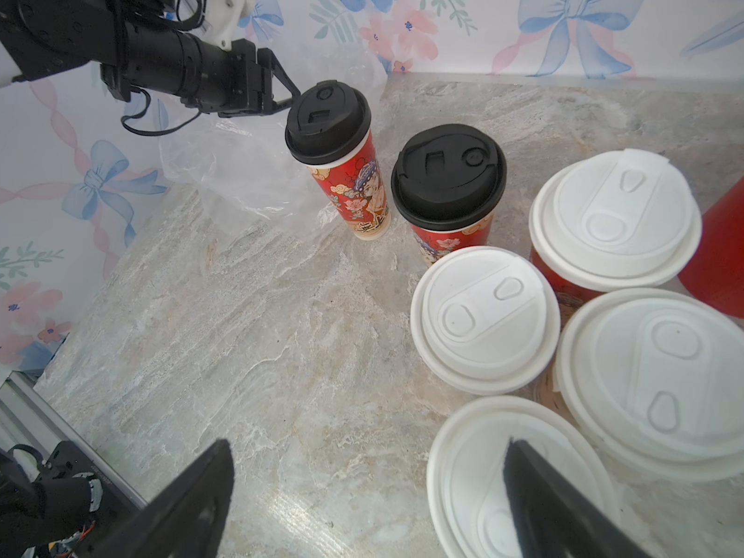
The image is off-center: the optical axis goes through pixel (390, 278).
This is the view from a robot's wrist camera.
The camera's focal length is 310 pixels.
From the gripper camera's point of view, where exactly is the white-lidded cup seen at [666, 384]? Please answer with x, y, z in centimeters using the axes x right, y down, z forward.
14.1, 4.7, 15.0
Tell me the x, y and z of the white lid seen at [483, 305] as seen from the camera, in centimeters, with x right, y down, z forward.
6.6, 1.5, 18.9
